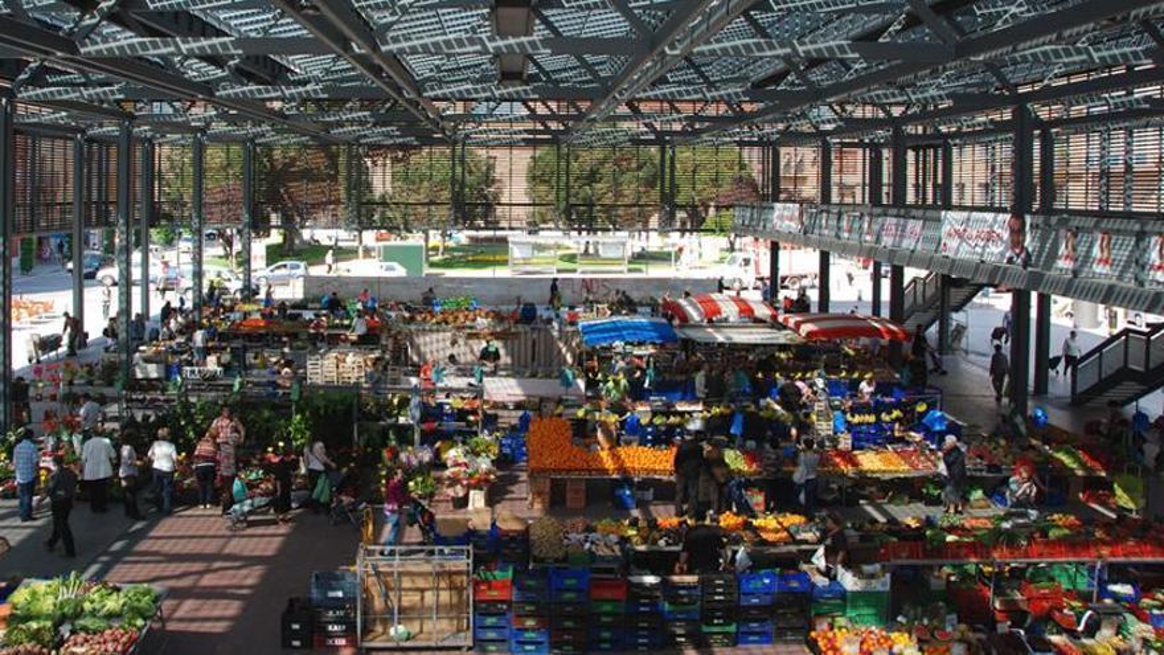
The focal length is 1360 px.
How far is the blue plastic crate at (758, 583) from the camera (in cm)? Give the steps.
Edge pixels: (738, 582), (778, 582)
Physical size: about 37.3 cm
Size in the image = 778 - 738 = 40 px
Depth = focal length * physical size / size in the image = 1360 * 37.3 / 40 = 1268.2 cm
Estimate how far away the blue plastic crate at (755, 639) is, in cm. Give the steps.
Edge pixels: (736, 639), (773, 639)
Physical size: about 34.1 cm
Size in the image = 773 - 736 = 37 px
Depth = focal length * physical size / size in the image = 1360 * 34.1 / 37 = 1253.4 cm
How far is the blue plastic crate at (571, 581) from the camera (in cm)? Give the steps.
Edge pixels: (548, 578), (589, 580)
Physical size: about 37.1 cm
Size in the image = sqrt((589 - 548)^2 + (580 - 578)^2) = 41 px
Depth = focal length * physical size / size in the image = 1360 * 37.1 / 41 = 1230.6 cm
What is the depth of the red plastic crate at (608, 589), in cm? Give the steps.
Edge pixels: (589, 588), (627, 589)
Physical size: about 35.1 cm
Size in the image = sqrt((627 - 589)^2 + (589 - 588)^2) = 38 px
Depth = focal length * physical size / size in the image = 1360 * 35.1 / 38 = 1256.2 cm
